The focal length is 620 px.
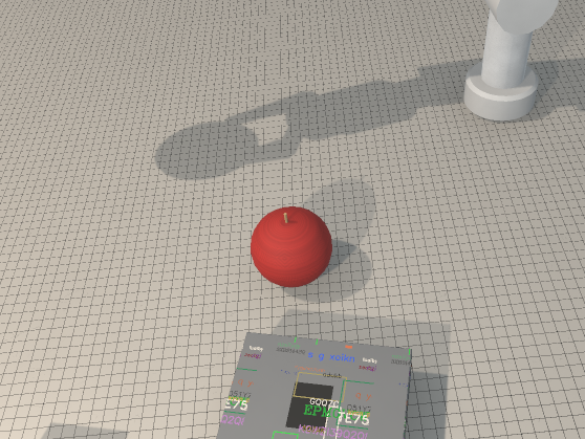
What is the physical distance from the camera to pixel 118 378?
52.9cm

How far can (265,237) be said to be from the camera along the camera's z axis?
0.531 m

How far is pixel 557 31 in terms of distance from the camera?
79.2 centimetres

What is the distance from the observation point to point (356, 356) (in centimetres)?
47.0

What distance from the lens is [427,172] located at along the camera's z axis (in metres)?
0.648

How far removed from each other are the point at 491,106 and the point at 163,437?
1.561 feet

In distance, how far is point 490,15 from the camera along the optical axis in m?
0.630

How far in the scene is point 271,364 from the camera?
0.476 meters

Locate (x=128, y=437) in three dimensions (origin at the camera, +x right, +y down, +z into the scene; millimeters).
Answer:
(-129, 172, 492)

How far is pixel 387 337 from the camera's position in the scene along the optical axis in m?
0.521

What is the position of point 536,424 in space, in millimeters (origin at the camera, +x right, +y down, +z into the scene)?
(186, 157, 453)

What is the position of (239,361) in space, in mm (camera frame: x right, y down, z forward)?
(-41, 111, 481)

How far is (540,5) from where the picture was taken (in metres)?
0.588
